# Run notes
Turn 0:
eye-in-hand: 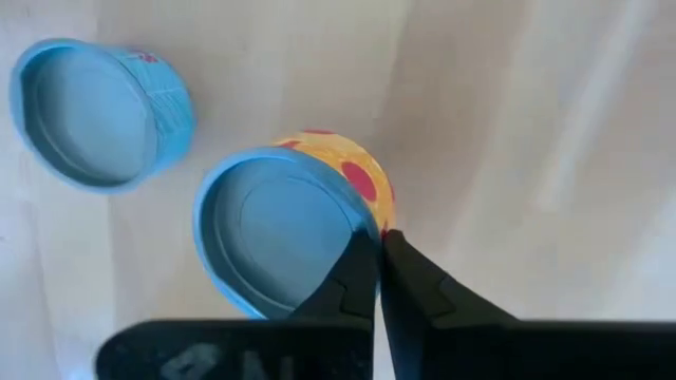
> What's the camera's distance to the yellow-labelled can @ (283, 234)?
0.119 m.
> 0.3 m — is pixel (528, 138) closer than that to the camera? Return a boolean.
True
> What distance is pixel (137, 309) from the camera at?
0.219 m.
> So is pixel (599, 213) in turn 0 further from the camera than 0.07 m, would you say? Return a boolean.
True
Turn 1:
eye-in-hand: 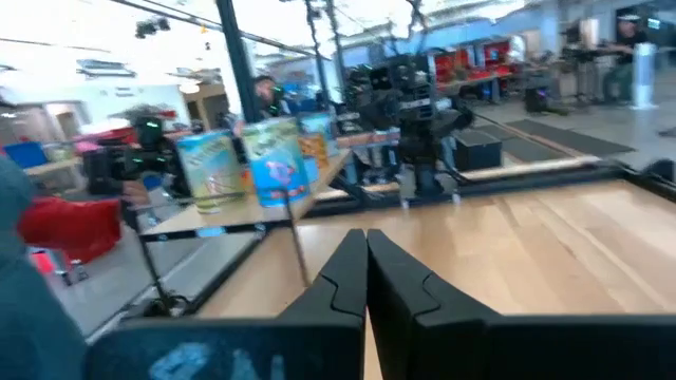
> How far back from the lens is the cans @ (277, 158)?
0.401 m.
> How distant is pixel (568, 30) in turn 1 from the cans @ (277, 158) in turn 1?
6.025 m.
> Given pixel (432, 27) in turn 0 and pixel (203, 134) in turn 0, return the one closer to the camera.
Pixel (432, 27) in turn 0.
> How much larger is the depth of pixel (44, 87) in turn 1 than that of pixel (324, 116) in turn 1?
3.032 m.
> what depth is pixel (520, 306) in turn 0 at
0.184 m.
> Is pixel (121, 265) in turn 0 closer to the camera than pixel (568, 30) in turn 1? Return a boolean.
True
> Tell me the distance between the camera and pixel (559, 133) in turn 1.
4.386 m.
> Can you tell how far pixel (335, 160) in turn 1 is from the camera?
0.636 m.
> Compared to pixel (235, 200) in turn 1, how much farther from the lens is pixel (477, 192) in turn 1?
0.272 m.
